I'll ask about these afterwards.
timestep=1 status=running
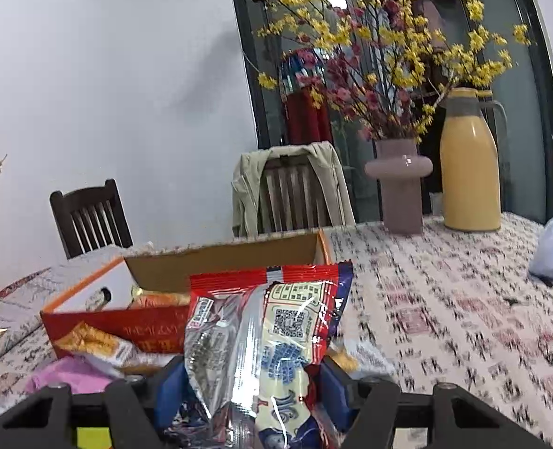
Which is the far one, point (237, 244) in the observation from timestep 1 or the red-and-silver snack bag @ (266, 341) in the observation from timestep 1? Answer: Point (237, 244) in the observation from timestep 1
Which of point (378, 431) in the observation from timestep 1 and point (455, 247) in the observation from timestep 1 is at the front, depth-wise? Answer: Point (378, 431) in the observation from timestep 1
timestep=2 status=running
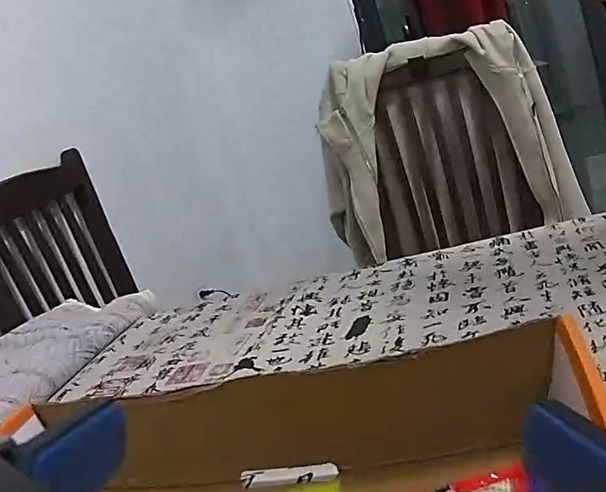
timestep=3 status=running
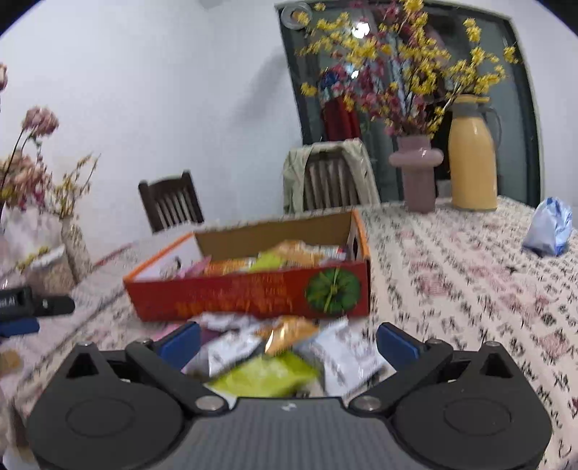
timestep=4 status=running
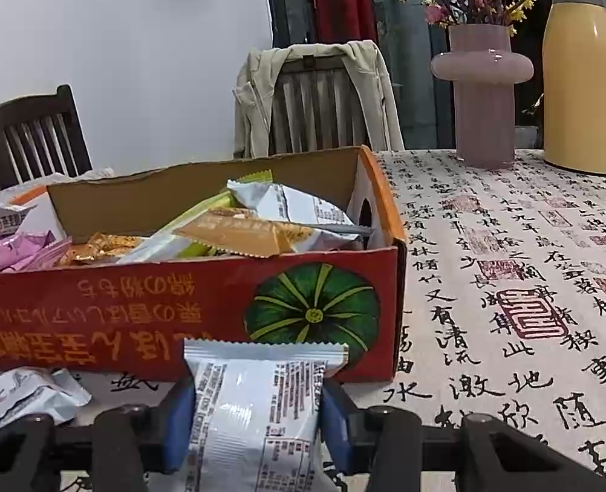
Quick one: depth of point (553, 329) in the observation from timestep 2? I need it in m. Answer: Around 0.270m
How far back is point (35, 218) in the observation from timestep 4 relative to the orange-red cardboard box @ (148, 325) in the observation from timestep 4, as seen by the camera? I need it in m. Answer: Around 0.189m
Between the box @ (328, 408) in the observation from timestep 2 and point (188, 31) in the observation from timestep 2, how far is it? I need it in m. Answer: Around 1.716m
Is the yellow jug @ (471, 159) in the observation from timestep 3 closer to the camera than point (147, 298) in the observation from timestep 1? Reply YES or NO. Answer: NO
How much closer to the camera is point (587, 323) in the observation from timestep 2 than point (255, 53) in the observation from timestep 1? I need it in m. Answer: 1.718m
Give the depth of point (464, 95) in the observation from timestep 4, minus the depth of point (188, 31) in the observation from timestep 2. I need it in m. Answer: -1.234m
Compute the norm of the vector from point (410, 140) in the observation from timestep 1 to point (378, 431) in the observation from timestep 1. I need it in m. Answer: Around 0.716m
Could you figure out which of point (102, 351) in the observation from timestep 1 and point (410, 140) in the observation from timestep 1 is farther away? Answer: Point (410, 140) in the observation from timestep 1
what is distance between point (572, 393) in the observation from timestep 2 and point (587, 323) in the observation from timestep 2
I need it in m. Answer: Around 0.181m
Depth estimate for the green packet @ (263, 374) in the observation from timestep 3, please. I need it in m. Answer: Around 0.203m
